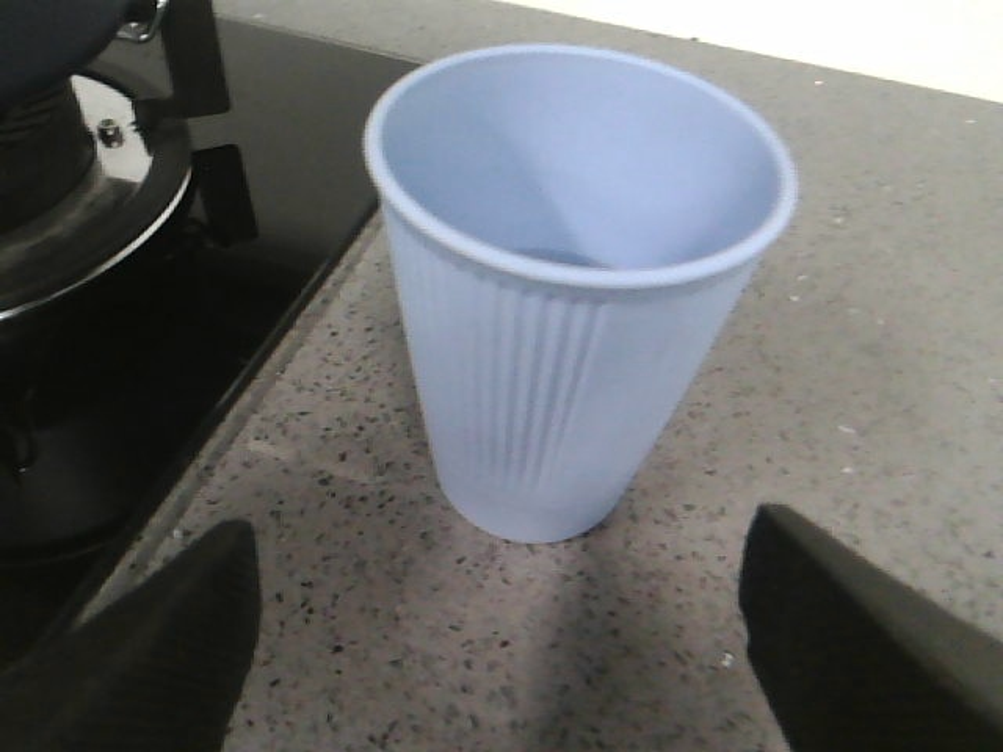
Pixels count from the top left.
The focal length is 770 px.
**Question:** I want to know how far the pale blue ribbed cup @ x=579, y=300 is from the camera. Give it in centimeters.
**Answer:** Around 12.8 centimeters.

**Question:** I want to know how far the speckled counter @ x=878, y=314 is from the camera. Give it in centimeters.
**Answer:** Around 28.5 centimeters.

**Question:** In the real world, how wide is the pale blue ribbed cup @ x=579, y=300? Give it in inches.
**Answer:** I'd put it at 3.1 inches.

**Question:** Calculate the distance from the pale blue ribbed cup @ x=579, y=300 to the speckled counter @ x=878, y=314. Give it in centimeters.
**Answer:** About 20.1 centimeters, straight-line.

